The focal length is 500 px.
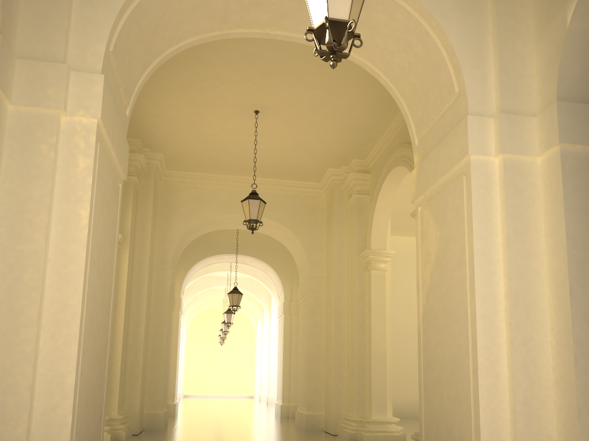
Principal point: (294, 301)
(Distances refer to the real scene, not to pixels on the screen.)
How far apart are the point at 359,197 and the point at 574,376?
27.2 ft

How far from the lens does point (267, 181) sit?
13473 mm

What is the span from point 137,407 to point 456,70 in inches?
366

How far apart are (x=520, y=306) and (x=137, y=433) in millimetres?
9053

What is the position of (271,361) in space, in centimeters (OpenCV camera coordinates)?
(-122, 320, 2648)

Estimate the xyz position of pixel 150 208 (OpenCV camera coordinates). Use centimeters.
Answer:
(-343, -220, 1202)

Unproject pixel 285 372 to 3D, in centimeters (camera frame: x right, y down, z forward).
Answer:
(-33, 249, 1748)

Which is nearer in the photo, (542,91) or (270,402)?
(542,91)

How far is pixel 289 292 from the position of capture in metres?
17.9

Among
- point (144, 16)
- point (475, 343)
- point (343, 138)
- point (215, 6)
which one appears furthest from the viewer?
point (343, 138)

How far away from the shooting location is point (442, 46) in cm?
544

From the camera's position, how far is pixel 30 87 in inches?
170

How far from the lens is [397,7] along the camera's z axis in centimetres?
552

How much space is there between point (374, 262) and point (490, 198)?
6.51 metres

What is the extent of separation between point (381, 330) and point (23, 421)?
333 inches

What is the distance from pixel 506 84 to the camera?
5.18 meters

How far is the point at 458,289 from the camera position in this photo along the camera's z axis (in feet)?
17.2

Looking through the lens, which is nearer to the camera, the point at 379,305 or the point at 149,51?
the point at 149,51

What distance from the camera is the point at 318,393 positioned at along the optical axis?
42.8 feet

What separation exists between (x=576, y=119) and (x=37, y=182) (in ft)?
16.3

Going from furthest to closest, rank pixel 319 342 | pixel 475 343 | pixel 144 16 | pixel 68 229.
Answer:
pixel 319 342 > pixel 144 16 > pixel 475 343 > pixel 68 229

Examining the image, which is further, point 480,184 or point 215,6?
point 215,6

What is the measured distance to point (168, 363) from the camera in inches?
530
